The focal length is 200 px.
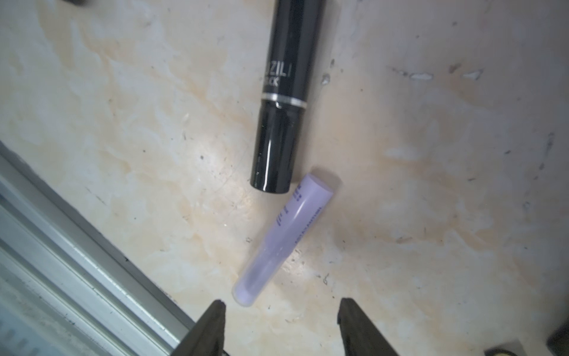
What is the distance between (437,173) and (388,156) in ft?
0.086

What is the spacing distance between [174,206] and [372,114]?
120mm

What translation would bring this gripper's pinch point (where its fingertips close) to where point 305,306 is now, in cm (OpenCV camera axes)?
(1.5, 2.2, 3.8)

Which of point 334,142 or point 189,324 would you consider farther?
point 189,324

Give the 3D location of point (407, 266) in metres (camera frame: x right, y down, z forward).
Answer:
(0.075, 0.042, 0.118)

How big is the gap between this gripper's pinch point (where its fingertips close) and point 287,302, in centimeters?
4.3

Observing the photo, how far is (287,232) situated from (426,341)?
4.78 inches

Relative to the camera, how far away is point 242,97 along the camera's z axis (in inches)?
3.90

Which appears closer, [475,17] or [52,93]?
[475,17]

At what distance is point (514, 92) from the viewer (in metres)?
0.089

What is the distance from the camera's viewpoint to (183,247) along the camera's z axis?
128mm

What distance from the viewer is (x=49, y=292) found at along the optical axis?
142 mm

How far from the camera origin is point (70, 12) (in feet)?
0.310

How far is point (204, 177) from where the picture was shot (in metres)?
0.113

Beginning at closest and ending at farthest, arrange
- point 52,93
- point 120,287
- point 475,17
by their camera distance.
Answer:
point 475,17, point 52,93, point 120,287

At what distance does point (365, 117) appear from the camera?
9.7 cm

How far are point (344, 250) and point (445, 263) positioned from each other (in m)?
0.058

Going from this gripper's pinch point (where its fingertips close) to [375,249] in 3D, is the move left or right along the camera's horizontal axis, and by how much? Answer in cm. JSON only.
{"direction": "right", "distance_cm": 5.5}

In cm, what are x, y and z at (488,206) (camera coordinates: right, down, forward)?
(10.8, 0.8, 10.4)

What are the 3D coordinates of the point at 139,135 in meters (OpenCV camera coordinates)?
(-0.078, -0.028, 0.109)

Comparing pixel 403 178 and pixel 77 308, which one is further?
pixel 77 308

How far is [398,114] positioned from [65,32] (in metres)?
0.166

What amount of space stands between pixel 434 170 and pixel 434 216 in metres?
0.024

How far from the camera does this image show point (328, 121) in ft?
0.325

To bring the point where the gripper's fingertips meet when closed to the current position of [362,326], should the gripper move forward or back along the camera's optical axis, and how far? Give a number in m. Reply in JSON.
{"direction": "back", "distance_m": 0.024}

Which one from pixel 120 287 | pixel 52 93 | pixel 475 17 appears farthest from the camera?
pixel 120 287

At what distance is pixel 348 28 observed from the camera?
88 millimetres
